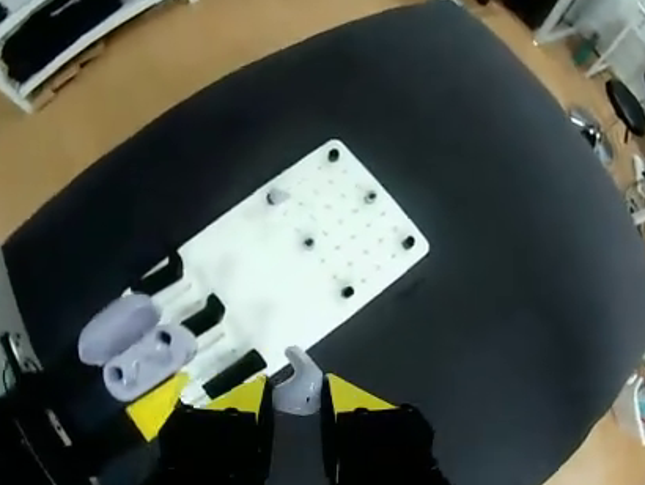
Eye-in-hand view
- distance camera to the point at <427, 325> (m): 0.321
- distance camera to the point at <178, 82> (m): 1.262
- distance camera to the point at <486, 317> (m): 0.325
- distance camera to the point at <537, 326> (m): 0.324
